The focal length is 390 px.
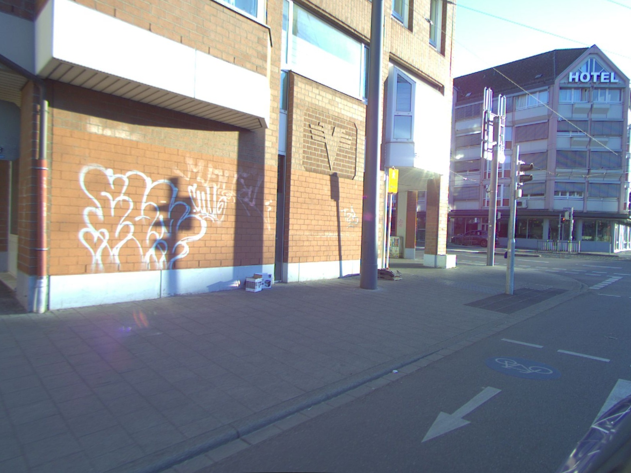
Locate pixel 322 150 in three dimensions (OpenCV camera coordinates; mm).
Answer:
(177, -2098, 9917)

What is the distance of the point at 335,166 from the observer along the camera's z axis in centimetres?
1030

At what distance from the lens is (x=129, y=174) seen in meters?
6.34

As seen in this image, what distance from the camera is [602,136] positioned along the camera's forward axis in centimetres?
3985

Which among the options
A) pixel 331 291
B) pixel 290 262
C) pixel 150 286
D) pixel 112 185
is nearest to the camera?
pixel 112 185

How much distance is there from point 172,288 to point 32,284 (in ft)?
7.16

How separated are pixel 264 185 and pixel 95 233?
11.9 feet

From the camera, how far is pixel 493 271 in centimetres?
1380

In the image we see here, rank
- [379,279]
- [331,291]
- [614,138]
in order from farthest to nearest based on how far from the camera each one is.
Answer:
[614,138] > [379,279] > [331,291]

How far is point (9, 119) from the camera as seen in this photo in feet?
19.3

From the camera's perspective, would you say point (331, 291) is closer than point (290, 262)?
Yes

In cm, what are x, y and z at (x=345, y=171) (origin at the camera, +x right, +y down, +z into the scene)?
(80, -169, 1060)

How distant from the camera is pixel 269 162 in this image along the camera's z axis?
8568mm

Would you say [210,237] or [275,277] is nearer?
[210,237]

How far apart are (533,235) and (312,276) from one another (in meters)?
40.4

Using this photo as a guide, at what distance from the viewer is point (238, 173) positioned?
8023 millimetres

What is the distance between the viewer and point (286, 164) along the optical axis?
9.24 metres

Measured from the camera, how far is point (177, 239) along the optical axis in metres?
7.07

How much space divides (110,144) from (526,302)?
8.63 meters

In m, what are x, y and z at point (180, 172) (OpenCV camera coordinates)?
(-2.49, -1.14, 7.05)

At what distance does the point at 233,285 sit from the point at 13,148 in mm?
4419

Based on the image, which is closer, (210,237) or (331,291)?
(210,237)

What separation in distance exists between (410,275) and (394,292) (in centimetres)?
296
